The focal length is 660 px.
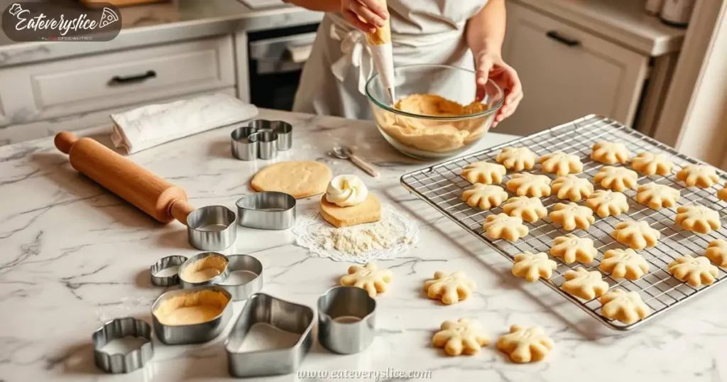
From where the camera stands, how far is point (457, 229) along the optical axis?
112cm

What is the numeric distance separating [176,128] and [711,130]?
1566mm

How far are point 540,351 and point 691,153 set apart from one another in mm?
1415

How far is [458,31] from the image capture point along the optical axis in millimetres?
1579

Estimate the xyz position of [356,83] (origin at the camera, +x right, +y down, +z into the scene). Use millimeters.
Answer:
(-17, -263, 1623)

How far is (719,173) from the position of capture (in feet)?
4.14

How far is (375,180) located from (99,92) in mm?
1086

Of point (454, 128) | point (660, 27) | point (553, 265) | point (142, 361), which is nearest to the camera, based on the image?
point (142, 361)

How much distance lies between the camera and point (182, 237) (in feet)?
3.50

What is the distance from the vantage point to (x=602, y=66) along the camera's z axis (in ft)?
6.65

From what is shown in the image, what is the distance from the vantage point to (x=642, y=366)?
85cm

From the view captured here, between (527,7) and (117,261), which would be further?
(527,7)

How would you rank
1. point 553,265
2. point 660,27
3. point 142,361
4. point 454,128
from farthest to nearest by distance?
point 660,27 > point 454,128 > point 553,265 > point 142,361

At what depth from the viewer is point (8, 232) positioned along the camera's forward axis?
1068 millimetres

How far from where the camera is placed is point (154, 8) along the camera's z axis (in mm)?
2023

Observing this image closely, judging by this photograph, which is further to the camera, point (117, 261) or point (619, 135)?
point (619, 135)

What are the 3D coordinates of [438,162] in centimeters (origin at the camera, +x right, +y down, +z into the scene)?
(15, -6, 131)

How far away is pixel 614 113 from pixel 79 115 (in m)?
1.61

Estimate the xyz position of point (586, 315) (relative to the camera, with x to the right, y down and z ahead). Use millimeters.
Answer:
(317, 177, 940)

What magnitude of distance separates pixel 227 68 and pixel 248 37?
12 centimetres

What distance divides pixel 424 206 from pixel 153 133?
1.83 feet

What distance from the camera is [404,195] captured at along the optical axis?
1197 mm

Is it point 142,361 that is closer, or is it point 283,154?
point 142,361
